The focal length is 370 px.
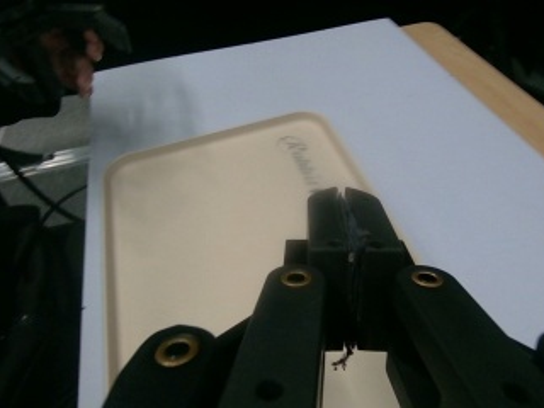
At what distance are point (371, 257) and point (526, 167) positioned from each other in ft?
1.348

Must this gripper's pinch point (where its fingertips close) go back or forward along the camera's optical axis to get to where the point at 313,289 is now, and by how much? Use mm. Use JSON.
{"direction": "back", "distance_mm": 41}

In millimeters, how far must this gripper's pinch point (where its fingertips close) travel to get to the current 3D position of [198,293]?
243

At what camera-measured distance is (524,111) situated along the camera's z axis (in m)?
0.477

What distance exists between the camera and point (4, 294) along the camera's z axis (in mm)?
357

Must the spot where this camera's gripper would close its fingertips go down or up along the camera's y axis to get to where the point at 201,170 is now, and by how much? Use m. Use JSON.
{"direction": "up", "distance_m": 0.044}

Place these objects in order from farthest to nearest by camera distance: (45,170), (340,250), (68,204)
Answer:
(45,170)
(68,204)
(340,250)

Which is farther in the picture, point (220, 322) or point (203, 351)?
point (220, 322)

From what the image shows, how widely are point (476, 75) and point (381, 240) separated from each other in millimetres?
579

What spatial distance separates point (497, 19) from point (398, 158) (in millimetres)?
1333

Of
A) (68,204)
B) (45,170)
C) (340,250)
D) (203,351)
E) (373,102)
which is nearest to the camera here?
(203,351)

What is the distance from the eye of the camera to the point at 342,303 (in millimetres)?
82

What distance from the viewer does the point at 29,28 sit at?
1.193 feet

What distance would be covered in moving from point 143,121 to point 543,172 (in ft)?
1.589

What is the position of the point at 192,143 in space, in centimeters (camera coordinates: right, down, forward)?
(-9.3, -7.2, 44.9)

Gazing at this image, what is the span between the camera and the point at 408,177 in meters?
0.394

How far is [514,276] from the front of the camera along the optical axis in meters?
0.311

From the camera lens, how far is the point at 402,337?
0.238ft

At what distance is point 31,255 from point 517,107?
2.043ft

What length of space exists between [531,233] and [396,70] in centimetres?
30.5

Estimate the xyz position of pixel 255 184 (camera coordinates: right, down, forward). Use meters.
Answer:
(-0.017, -0.021, 0.405)

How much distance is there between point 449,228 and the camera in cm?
34.8

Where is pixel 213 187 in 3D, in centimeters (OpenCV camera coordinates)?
(-6.3, -1.8, 40.8)

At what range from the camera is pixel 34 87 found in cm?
31.2

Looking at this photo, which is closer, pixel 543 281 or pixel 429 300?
pixel 429 300

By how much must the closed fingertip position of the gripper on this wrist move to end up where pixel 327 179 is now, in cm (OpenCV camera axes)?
(4.2, -3.3, 28.9)

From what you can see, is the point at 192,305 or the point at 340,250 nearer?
the point at 340,250
